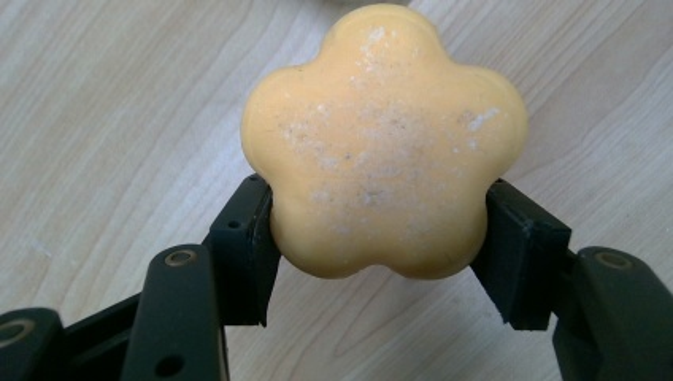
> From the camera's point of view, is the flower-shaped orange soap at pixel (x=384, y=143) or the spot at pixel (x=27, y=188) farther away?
The spot at pixel (x=27, y=188).
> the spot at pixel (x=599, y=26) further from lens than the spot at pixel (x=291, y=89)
Yes.
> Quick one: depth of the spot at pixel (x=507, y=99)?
About 6.0 centimetres.
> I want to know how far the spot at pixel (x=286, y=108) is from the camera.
About 6.2 centimetres.
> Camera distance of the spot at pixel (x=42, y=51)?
About 15.2 centimetres.
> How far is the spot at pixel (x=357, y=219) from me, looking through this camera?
About 6.3 centimetres.
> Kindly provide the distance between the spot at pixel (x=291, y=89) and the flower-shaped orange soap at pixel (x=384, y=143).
About 2.0 centimetres.
